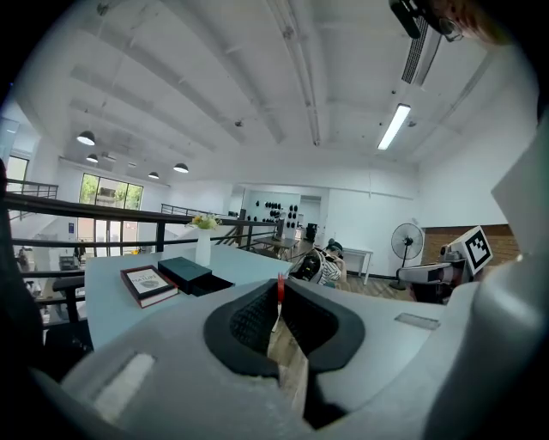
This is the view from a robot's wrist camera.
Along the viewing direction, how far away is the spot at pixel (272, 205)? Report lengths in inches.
230.3
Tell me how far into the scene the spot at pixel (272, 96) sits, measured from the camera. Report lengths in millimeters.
2236
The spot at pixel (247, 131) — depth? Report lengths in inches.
142.8
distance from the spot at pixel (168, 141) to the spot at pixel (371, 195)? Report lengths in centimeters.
702.6
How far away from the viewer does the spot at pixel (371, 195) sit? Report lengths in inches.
113.3
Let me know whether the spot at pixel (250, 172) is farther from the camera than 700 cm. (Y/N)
N.
